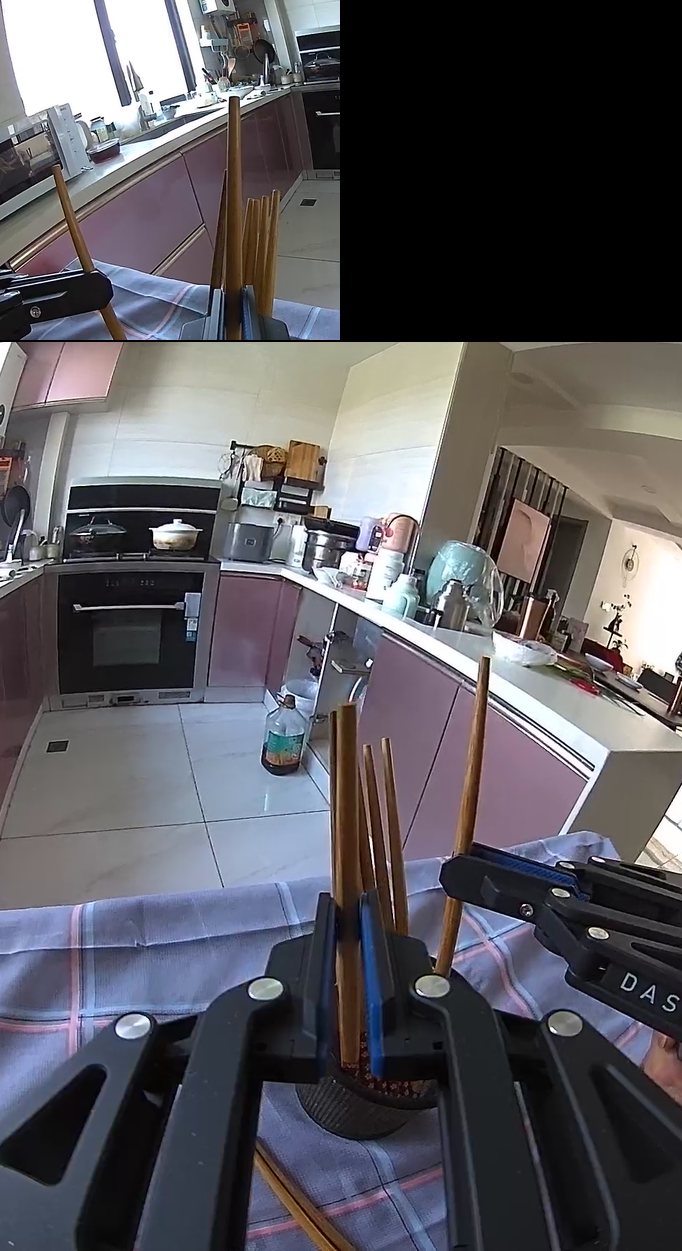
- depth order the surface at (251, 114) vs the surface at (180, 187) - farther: The surface at (251, 114).
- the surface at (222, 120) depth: 1.31 metres.
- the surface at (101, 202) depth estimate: 0.82 metres.
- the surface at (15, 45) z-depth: 1.25 metres.
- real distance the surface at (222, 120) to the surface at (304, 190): 1.15 metres.
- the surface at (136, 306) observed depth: 0.37 metres.
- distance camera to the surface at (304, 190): 2.07 metres.
